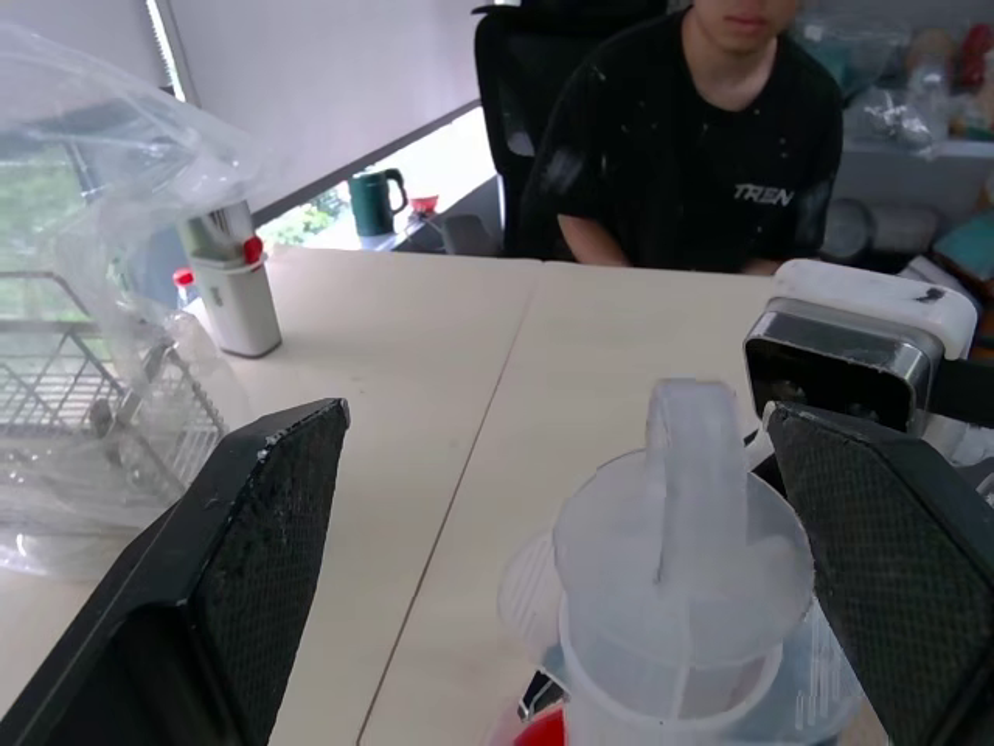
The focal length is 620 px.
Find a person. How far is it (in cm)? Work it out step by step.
Location: (707, 140)
Opposite edges: (546, 125), (843, 141)
Size in pixels = √((843 - 546)² + (141 - 125)²) = 297 px
Real size ≈ 43.7 cm
Depth = focal length × real size / size in pixels = 620 × 43.7 / 297 = 91.2 cm
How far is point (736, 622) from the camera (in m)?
0.089
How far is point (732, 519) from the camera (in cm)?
9.0
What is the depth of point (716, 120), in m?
0.864
